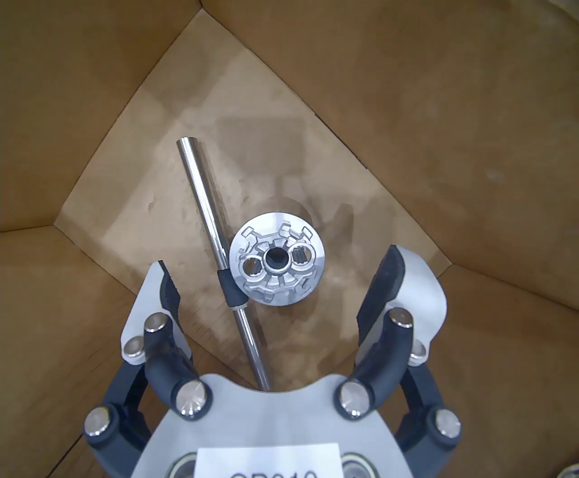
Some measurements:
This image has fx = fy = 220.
From the lens, the rod seen at (x=206, y=204) is about 0.171 m away.
The distance between the lens and the point at (x=129, y=266) is 0.197 m.
From the lens, the point at (x=153, y=225) is about 0.192 m away.
Going straight from the rod seen at (x=206, y=204) to the point at (x=85, y=61) covers 0.116 m.
In this image, the depth of the point at (x=305, y=364) is roughly 0.214 m.
Looking through the camera, the point at (x=85, y=61) is about 0.124 m away.
Along the camera's viewing axis, the point at (x=182, y=265) is 0.198 m out.
